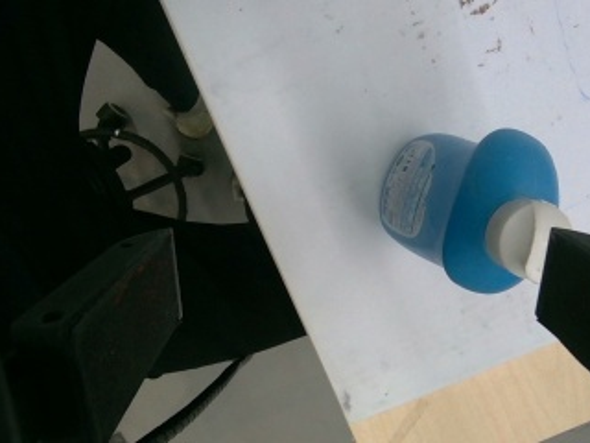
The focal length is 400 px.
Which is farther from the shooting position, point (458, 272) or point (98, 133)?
point (98, 133)

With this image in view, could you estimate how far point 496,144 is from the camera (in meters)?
0.189

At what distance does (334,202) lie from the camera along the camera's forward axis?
34.9 centimetres

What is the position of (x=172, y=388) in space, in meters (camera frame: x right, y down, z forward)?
(-0.328, 0.450, 1.101)

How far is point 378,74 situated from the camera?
32.9 cm

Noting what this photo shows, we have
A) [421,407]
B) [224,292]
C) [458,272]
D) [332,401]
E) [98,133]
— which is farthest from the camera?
[332,401]

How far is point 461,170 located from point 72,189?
14.55 inches

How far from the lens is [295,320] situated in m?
0.512

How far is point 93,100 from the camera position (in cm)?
96.7

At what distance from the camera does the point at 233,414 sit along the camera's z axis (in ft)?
3.643

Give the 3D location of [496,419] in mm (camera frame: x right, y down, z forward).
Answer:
(211, 207, 403)

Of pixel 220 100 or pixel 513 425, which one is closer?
pixel 220 100

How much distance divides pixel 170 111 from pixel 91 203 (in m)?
0.522

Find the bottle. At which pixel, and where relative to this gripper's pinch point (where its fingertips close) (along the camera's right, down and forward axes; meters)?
[447,200], offset (0.064, -0.018, 0.095)

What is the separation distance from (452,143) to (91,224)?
1.156 feet

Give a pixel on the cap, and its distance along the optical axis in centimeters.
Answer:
[519,235], 16.0 centimeters

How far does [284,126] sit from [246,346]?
28.7cm

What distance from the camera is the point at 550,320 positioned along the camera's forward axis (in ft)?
0.301

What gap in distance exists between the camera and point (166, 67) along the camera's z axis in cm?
67.2
